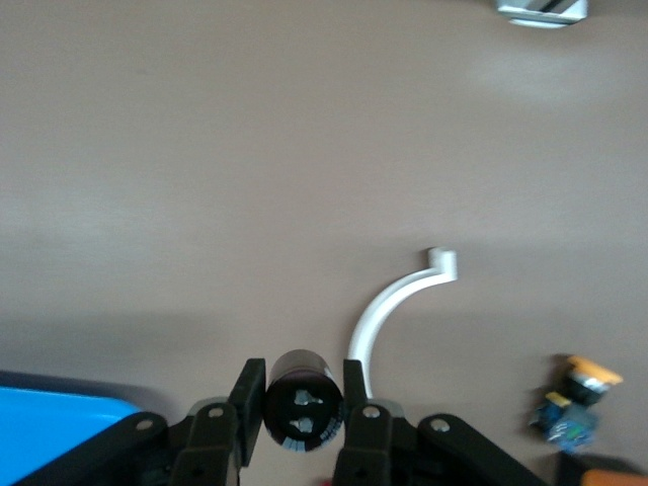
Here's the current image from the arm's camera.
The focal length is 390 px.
The camera is separated from the surface at [304, 76] by 13.0 inches.
The photo places the small black cylindrical capacitor located at [300, 398] at a depth of 5.6 inches.
Between the surface at [181, 250] and the surface at [533, 441], the distance is 14.0 inches.
Measured in 3D, the distance from the small black cylindrical capacitor located at [300, 398] to the surface at [304, 76] is 10.8 inches.
The camera depth at the surface at [181, 250] is 12.6 inches.
The surface at [615, 269] has a depth from the camera of 14.3 inches.
